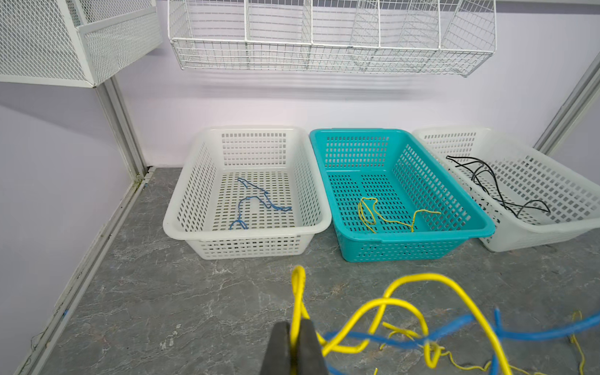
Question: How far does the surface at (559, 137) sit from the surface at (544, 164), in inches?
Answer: 10.4 in

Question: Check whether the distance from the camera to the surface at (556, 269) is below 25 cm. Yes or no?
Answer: no

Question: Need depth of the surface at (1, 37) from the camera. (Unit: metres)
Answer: 0.250 m

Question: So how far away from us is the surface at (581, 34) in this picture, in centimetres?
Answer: 64.4 cm

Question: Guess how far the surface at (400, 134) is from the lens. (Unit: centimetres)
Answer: 65.6 cm

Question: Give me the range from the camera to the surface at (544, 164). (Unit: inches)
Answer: 23.6 in

